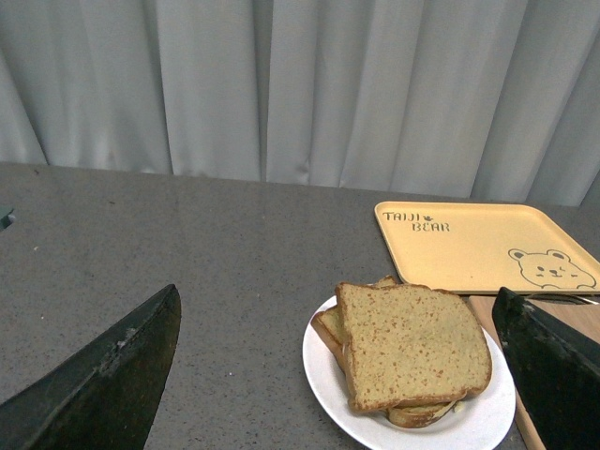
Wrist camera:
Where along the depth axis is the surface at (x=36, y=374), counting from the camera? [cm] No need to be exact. The surface at (x=36, y=374) sits about 36 cm away.
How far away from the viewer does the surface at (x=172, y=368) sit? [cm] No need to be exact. The surface at (x=172, y=368) sits about 38 cm away.
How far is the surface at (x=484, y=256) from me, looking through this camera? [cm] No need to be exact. About 57 cm.
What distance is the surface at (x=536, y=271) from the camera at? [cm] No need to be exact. The camera is 55 cm from the surface at (x=536, y=271).
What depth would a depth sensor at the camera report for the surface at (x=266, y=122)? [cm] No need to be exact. 68 cm or so.
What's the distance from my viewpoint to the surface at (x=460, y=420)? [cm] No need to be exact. 33 cm.
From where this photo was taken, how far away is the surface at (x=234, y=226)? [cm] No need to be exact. It's about 61 cm away.
